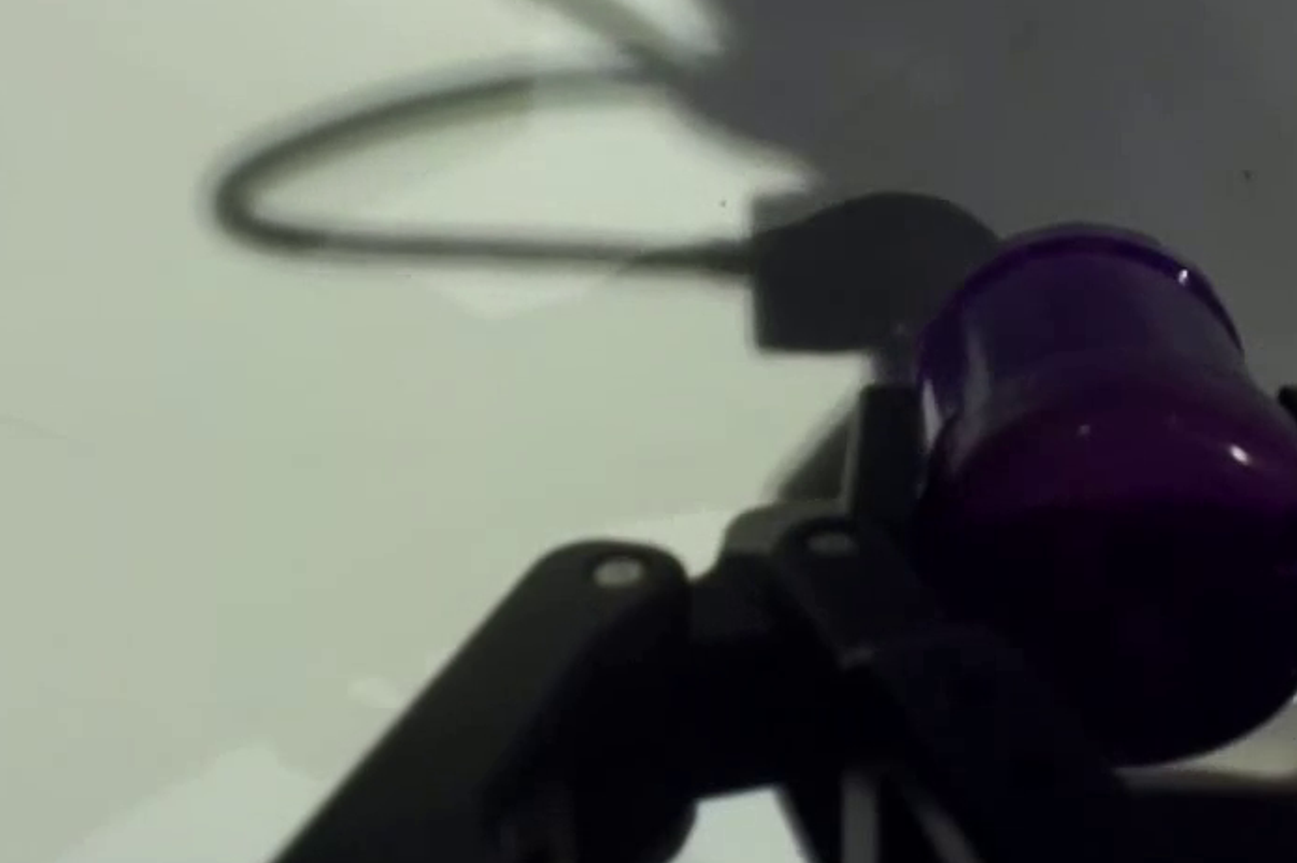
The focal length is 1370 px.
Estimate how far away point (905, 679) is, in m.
0.10
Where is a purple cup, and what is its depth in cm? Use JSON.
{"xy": [1109, 443], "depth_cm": 13.5}
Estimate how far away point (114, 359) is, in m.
0.24
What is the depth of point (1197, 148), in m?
0.22
